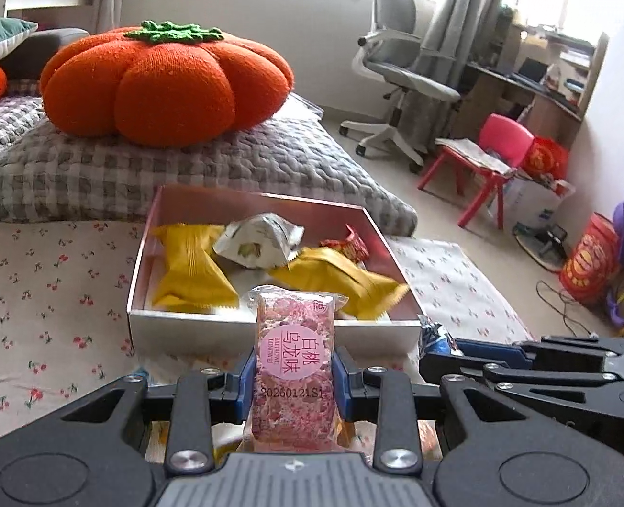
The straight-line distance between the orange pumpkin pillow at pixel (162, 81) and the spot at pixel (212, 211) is 16.4 centimeters.
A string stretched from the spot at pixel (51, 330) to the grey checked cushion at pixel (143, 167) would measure 22.1 centimeters.
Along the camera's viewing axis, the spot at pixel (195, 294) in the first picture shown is 27.7 centimeters out.
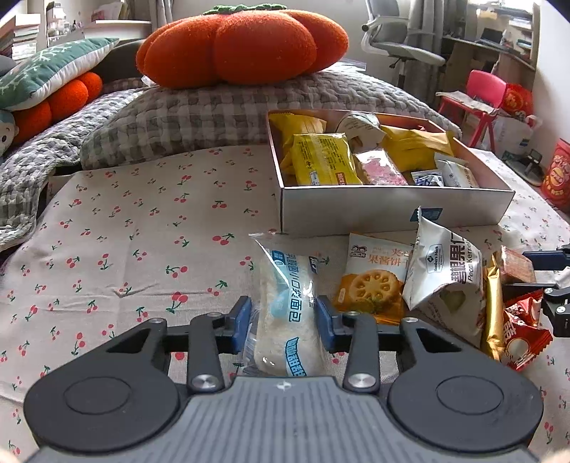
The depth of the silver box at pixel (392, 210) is 19.9 centimeters.
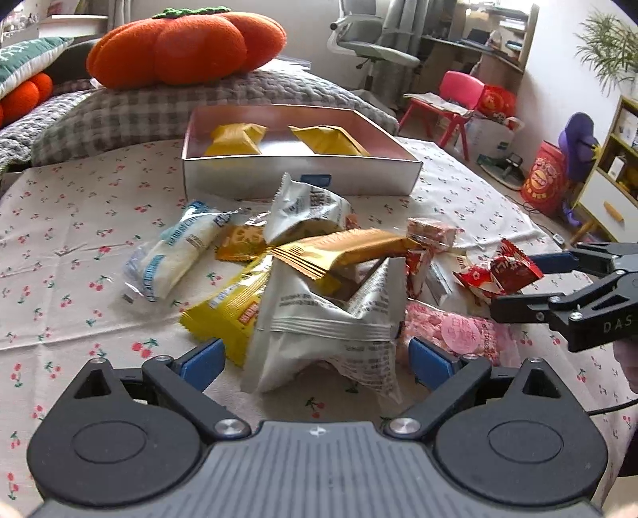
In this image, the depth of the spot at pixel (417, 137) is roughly 161.7 centimeters.
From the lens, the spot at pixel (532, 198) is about 123.4 centimeters away.
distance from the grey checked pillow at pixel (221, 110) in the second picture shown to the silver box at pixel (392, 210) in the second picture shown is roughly 26.0 centimeters
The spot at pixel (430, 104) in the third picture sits 130.1 centimeters from the camera.
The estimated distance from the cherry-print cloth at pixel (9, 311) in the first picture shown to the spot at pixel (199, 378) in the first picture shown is 28.5 centimeters.
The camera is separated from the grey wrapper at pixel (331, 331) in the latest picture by 13.3 centimeters.
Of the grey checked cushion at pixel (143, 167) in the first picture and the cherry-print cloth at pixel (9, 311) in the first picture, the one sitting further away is the grey checked cushion.
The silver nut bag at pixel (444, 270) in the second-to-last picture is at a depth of 13.3 centimeters.
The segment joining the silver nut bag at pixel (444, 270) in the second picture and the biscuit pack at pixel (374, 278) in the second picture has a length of 4.9 centimeters.
